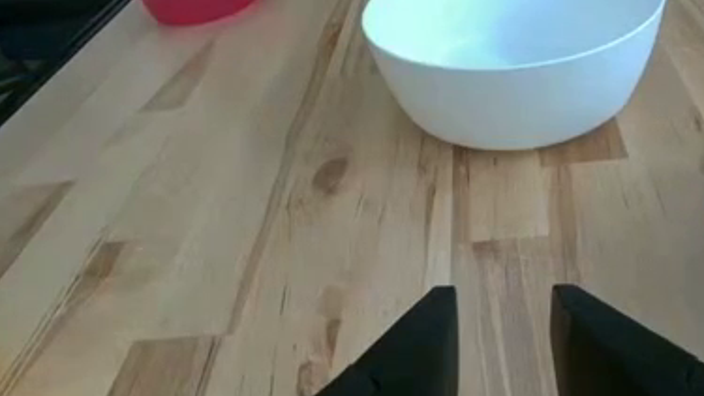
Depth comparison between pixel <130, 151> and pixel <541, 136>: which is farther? pixel <130, 151>
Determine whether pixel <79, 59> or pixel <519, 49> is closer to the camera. pixel <519, 49>
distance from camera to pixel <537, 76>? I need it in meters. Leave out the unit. 0.272
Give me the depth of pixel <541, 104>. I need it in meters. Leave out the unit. 0.284
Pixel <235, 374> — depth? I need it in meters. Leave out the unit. 0.248
